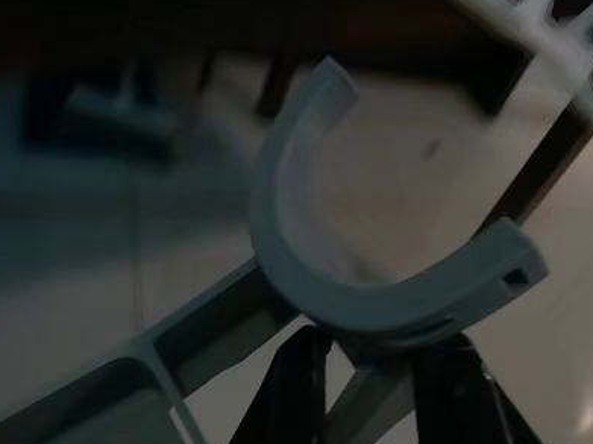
how far is pixel column 181, row 365 from pixel column 340, row 340 in real life -> 1.7 inches
how far is pixel column 469, row 375 from pixel column 513, row 249 in real life -> 0.7 inches
how far is pixel column 483, row 388 from pixel column 8, row 203 in real life -> 35.6 inches
Is pixel column 176, row 118 out past 80 inches from the camera? -> no
Pixel column 513, row 249 is less than 2 inches from camera, true? -> no
Identify whichever of pixel column 469, row 375 and pixel column 181, row 365 lies farther from the camera. -> pixel column 181, row 365
What's the range from the camera to pixel column 483, row 388? -> 3.2 inches
which is deeper pixel column 340, row 340 or pixel column 8, row 203 -> pixel column 8, row 203
